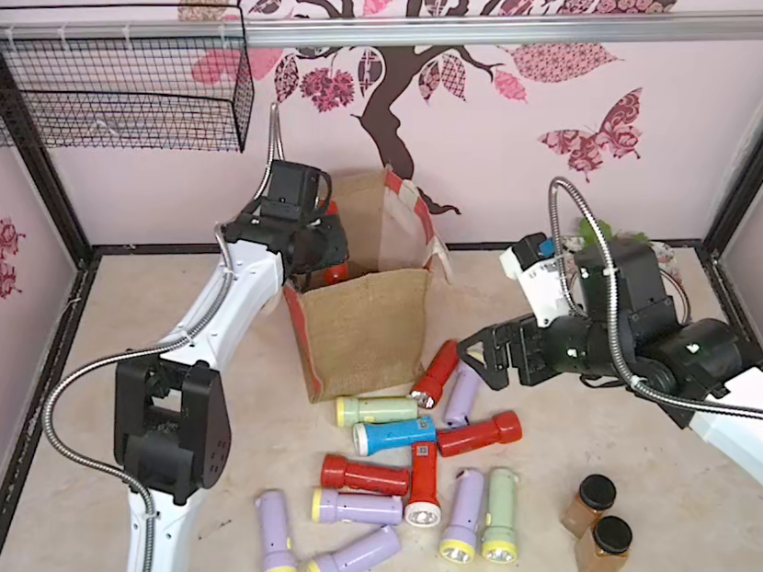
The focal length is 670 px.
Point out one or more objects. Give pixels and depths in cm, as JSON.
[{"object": "green flashlight near bag", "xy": [350, 411], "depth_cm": 97.3}, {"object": "red flashlight by bag", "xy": [427, 389], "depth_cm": 100.9}, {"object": "red flashlight white head", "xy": [424, 510], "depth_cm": 88.6}, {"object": "green flashlight right upright", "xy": [500, 546], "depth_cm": 85.3}, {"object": "red flashlight right of blue", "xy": [506, 427], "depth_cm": 95.5}, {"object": "purple flashlight centre horizontal", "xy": [326, 506], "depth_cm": 87.7}]
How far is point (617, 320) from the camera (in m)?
0.565
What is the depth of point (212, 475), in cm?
63.2
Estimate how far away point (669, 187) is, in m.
1.210
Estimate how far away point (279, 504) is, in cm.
89.7
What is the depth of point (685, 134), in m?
1.136
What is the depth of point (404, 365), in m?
1.037
